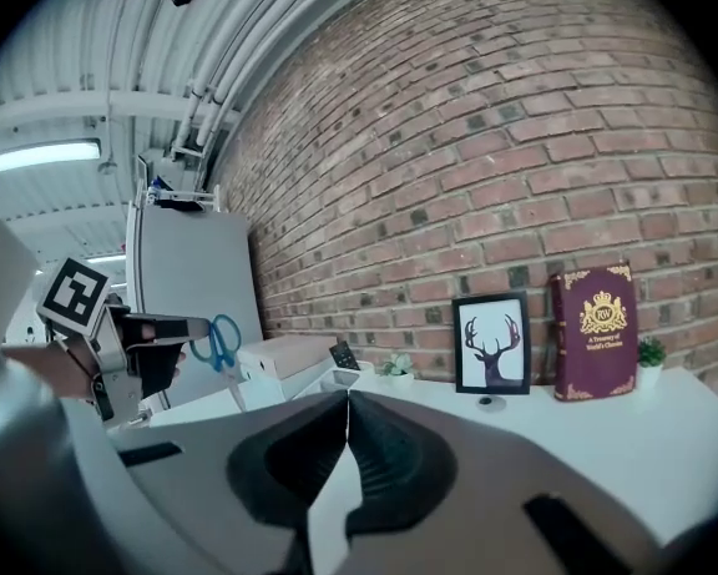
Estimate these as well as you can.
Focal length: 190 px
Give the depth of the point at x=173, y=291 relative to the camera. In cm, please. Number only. 55
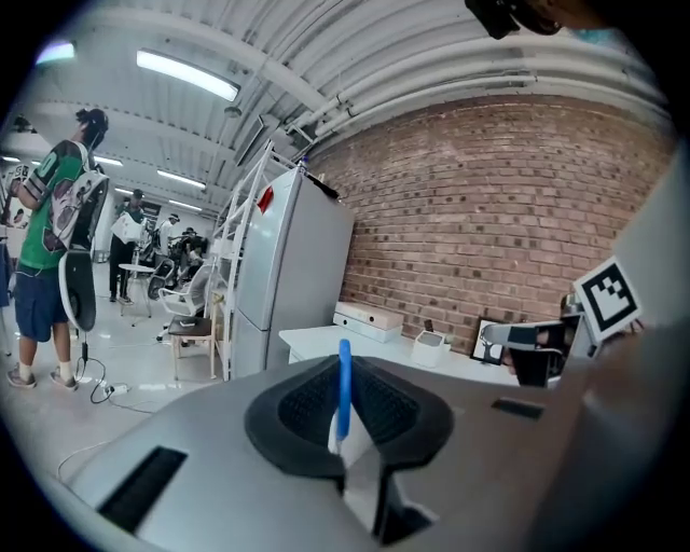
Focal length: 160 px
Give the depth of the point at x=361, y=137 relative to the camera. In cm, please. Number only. 136
